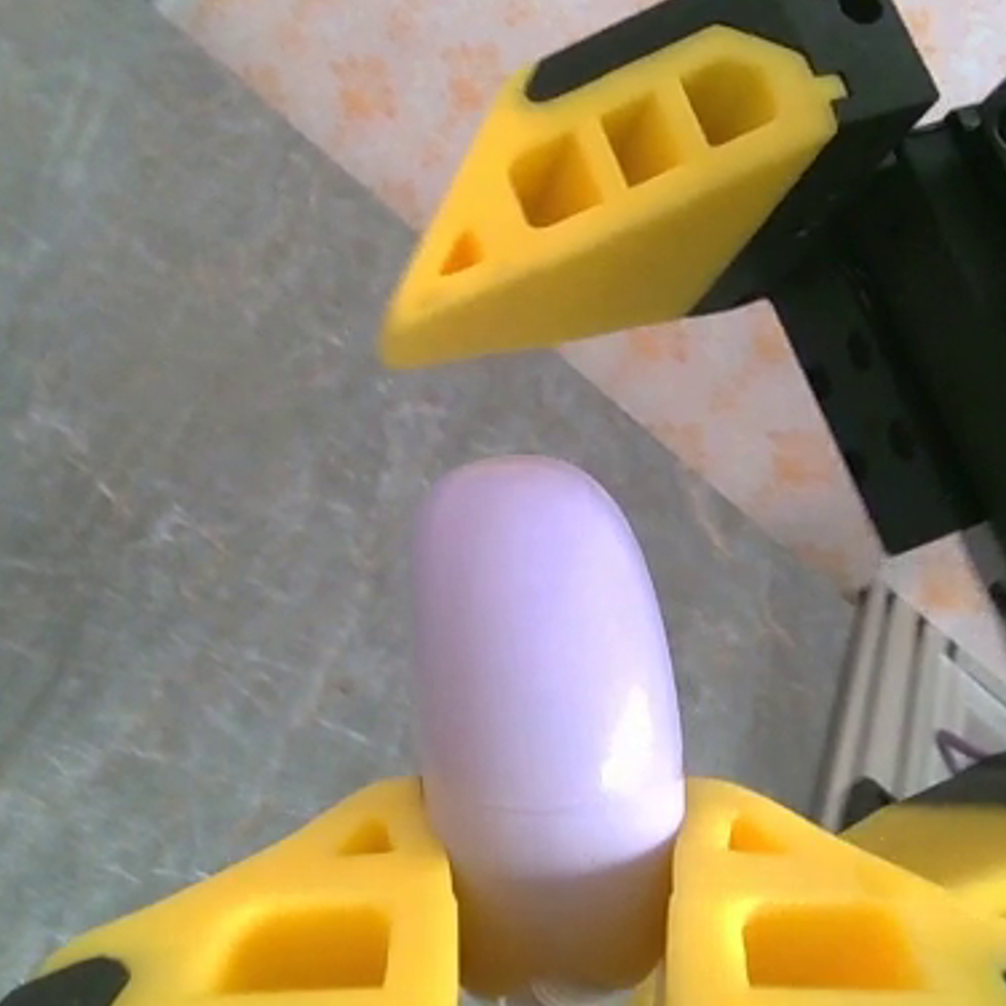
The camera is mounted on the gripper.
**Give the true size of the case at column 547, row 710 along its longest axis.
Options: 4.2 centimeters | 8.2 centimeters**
4.2 centimeters

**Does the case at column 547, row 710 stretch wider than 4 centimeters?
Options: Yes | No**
No

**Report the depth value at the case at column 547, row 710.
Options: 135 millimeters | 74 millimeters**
74 millimeters

